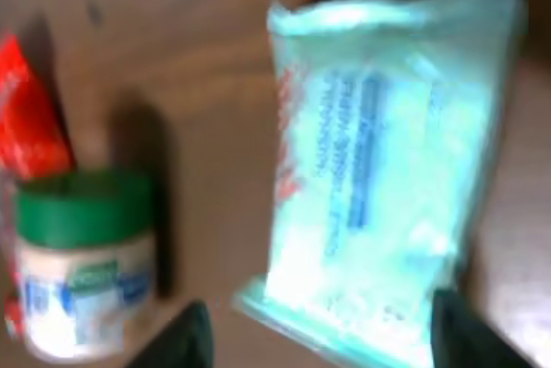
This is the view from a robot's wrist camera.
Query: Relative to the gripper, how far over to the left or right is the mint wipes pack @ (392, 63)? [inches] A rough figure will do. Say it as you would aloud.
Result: one inch to the right
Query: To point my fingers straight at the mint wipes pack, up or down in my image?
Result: up
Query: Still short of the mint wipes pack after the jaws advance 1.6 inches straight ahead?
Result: yes
